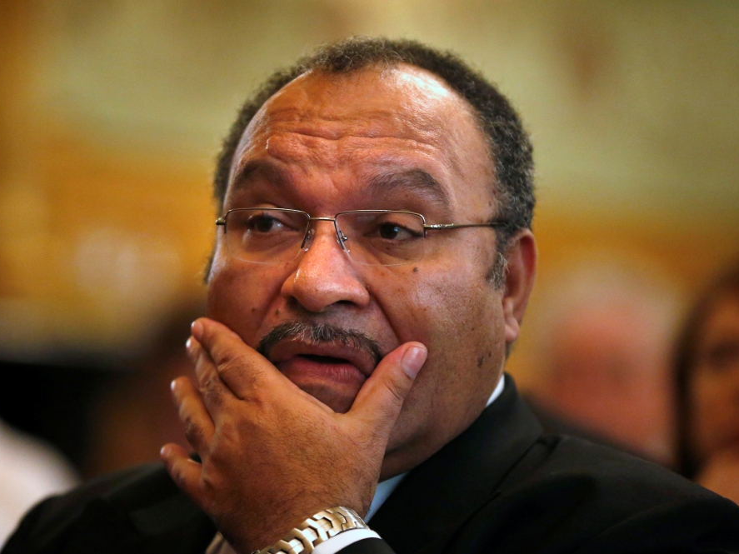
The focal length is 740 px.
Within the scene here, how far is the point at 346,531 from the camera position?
143 cm

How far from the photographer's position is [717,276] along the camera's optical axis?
16.8 ft

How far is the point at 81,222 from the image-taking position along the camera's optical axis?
20.2 ft

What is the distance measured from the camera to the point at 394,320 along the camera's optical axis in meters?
1.78

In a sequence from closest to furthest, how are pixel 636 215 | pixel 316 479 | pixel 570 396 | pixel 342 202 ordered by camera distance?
pixel 316 479
pixel 342 202
pixel 570 396
pixel 636 215

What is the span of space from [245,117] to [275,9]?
4266 millimetres

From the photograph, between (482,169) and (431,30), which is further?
(431,30)

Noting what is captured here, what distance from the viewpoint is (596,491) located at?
1661 millimetres

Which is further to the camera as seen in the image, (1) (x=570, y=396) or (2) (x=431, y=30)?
(2) (x=431, y=30)

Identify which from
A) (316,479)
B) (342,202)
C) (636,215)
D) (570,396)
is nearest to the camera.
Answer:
(316,479)

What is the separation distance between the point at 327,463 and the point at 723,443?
211 centimetres

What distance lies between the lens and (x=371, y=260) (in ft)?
6.05

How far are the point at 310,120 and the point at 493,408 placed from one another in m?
0.91

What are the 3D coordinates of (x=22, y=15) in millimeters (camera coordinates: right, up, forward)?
(-2961, 2234, 6326)

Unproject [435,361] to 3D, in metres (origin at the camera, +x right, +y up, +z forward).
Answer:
(0.16, -0.21, 1.80)

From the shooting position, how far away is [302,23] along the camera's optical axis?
6219 mm

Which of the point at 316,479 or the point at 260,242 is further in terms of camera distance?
the point at 260,242

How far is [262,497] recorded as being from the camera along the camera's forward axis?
4.95 ft

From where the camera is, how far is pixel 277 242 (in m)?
1.95

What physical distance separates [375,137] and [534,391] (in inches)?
134

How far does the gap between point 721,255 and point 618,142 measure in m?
1.12

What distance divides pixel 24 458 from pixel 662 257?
4621 millimetres

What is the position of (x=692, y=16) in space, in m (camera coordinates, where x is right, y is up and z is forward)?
(2.40, 1.94, 5.54)
